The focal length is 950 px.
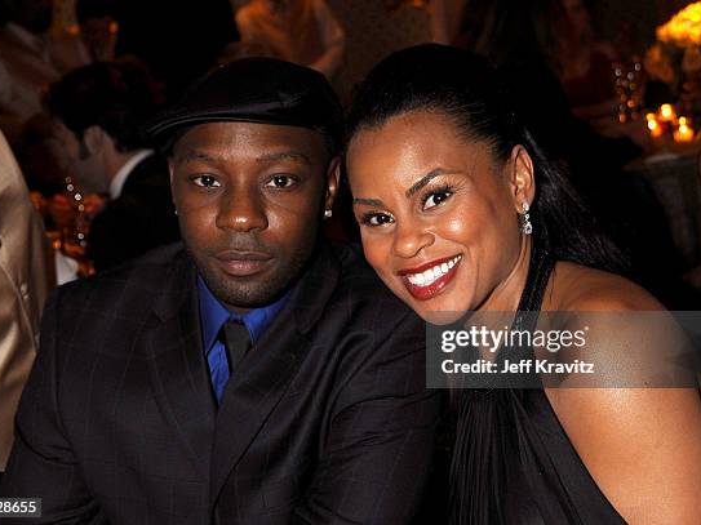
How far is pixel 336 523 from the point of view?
4.91 ft

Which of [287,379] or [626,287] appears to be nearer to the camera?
[626,287]

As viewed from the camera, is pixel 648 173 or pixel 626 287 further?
pixel 648 173

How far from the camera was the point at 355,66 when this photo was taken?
7391 mm

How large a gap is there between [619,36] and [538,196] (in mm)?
5435

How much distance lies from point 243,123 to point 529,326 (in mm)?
573

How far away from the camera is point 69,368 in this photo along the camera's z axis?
164cm

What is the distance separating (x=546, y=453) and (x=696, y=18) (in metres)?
3.20

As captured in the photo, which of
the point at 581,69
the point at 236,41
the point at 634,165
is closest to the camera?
the point at 634,165

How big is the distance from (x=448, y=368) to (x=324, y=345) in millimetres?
212

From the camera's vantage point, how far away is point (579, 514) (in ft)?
4.13

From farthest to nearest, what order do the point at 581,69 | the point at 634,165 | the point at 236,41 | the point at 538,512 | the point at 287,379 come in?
the point at 581,69 > the point at 236,41 > the point at 634,165 > the point at 287,379 > the point at 538,512

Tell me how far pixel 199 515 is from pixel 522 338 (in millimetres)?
590

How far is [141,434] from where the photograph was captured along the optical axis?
158 cm

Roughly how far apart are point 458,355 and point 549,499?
0.35 m

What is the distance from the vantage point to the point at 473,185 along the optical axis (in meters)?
1.38

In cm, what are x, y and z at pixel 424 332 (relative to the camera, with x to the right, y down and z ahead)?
(13, 12, 164)

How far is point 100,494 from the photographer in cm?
160

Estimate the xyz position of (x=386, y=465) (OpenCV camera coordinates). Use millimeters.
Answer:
(58, 327, 1538)

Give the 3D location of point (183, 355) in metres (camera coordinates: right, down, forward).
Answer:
(-0.28, 0.16, 1.63)

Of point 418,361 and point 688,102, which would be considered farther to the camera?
point 688,102

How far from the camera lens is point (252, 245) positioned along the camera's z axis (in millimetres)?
1570

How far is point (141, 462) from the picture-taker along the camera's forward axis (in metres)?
1.57
